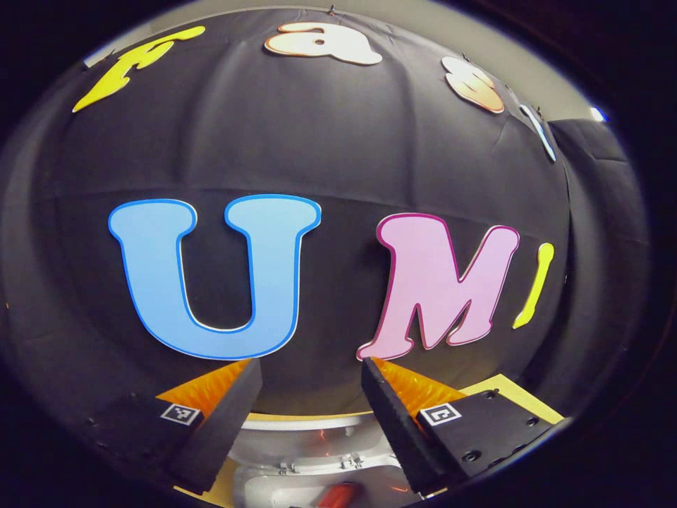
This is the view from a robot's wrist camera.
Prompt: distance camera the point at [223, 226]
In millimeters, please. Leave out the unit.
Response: 274

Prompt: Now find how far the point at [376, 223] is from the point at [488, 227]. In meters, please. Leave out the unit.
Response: 0.254

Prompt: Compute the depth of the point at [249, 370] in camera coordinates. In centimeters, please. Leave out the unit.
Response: 11.4

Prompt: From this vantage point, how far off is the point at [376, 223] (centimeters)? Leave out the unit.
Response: 33.0

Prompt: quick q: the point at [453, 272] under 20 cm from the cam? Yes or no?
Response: no

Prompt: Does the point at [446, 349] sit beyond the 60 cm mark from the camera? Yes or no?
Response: no

